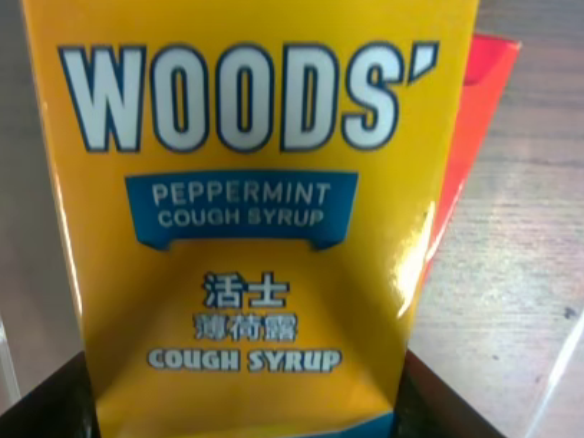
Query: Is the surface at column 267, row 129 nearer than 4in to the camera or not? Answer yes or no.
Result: yes
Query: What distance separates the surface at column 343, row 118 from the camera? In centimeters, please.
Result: 6.4
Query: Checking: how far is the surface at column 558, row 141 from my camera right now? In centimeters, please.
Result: 16.4
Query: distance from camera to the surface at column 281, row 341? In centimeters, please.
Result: 7.5
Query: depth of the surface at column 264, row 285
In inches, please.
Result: 2.8
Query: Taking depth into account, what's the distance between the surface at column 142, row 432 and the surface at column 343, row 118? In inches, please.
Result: 2.5
